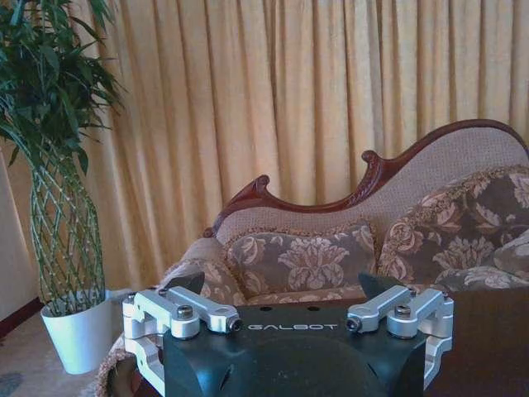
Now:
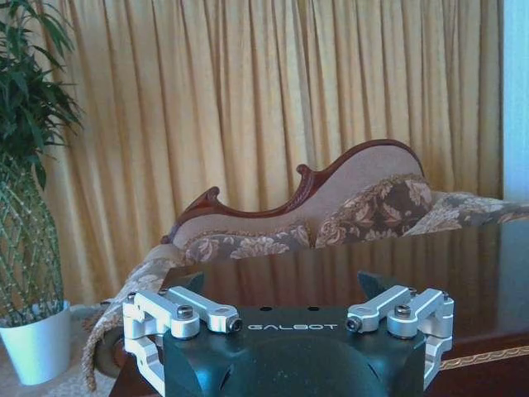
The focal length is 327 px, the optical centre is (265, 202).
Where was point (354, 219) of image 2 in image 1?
[434, 222]
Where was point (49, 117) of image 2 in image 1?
[91, 96]
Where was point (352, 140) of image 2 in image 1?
[432, 121]
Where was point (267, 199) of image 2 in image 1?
[325, 190]
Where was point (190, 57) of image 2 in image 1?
[242, 24]
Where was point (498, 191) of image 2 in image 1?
out of view
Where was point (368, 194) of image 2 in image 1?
[455, 191]
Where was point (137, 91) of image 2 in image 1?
[184, 66]
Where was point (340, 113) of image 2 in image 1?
[418, 87]
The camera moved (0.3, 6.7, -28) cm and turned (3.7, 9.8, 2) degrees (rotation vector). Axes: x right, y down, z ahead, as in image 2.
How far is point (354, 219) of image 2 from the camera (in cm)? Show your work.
Match in image 1: (434, 222)
Lens distortion: small
With the camera's turn undone = (434, 222) rotated by (-3.7, -9.8, -2) degrees = (370, 237)
Shift in y = 237 - 219 = 18 px
Pixels from centre = 237 - 202 = 35 px
Depth = (focal length * move down - pixels from centre * move ahead) / shift = (327 * 6.7 - 35 * (-28)) / 18 = (2190.9 - (-980)) / 18 = 3170.9 / 18 = 176.2 cm
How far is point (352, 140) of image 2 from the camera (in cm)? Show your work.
Match in image 1: (432, 121)
Lens distortion: small
With the camera's turn undone = (432, 121) rotated by (-3.7, -9.8, -2) degrees = (363, 143)
Shift in x = 363 - 352 = 11 px
Pixels from centre = 363 - 265 = 98 px
Depth = (focal length * move right - pixels from centre * move ahead) / shift = (327 * 0.3 - 98 * (-28)) / 11 = (98.1 - (-2744)) / 11 = 2842.1 / 11 = 258.4 cm
